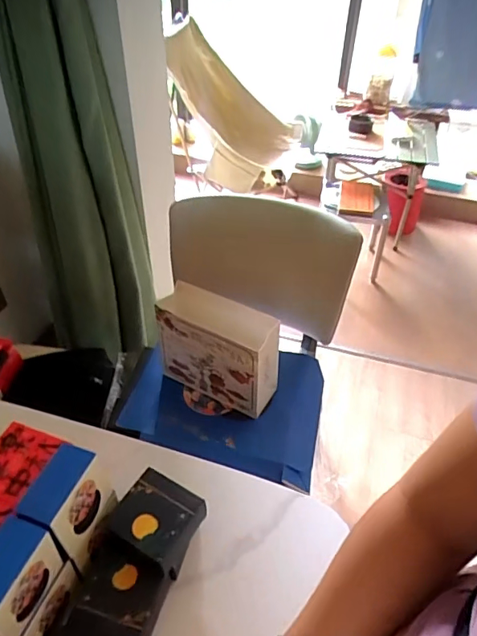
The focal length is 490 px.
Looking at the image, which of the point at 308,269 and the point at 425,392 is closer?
the point at 308,269

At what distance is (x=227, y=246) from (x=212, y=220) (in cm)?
10.8

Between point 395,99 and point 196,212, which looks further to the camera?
point 395,99

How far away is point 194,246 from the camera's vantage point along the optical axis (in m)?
1.295

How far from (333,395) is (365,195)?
82.4cm

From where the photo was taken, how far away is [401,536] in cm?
40.1

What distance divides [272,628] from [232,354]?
49.6 centimetres

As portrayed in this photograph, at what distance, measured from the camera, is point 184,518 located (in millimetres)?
560

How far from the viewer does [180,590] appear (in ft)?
1.932

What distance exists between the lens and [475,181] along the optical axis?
7.228 feet

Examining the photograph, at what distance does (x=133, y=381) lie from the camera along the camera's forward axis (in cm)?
119.6

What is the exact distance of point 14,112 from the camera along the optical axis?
4.004 feet

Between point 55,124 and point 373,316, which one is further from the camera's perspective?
point 373,316

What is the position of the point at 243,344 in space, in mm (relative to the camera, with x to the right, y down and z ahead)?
(10, 52, 933)

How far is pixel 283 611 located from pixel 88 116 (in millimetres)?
1179

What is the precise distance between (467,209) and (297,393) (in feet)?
5.032

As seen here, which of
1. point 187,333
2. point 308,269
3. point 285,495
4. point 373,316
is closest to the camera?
point 285,495

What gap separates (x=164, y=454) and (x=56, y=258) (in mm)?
1008

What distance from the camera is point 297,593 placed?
2.012ft

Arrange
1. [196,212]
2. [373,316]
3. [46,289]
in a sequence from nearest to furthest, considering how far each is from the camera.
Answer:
1. [196,212]
2. [46,289]
3. [373,316]

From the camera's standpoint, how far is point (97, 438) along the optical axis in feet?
2.436

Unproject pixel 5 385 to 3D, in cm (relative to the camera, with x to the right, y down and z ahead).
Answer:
(-57.8, 16.8, 120.5)

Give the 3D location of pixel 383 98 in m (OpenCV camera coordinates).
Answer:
(0.605, -0.917, 2.031)
